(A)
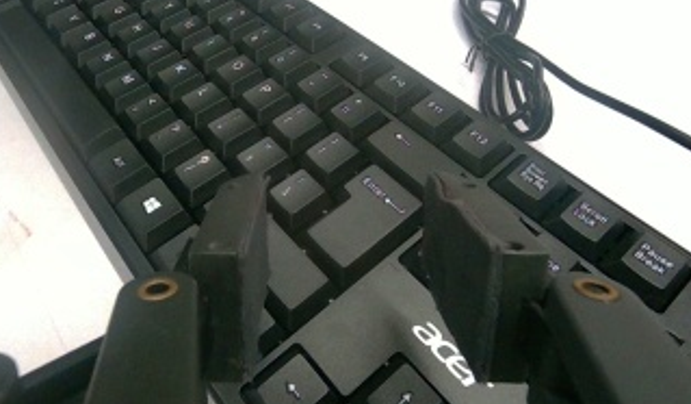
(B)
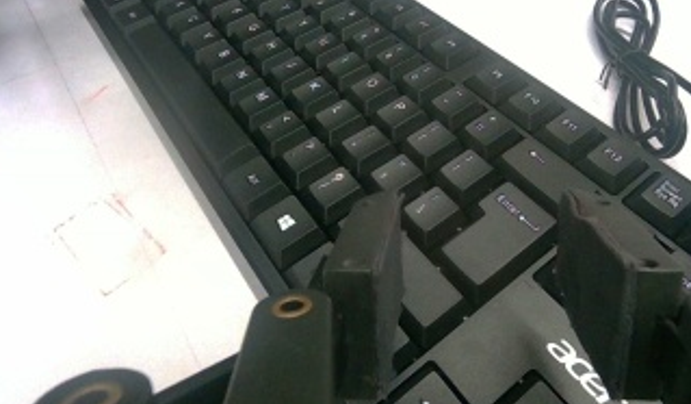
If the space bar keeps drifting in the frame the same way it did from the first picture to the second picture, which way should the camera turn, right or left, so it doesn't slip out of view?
Right
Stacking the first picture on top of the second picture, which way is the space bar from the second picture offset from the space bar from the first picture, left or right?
Right
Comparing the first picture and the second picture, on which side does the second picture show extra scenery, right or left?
Left
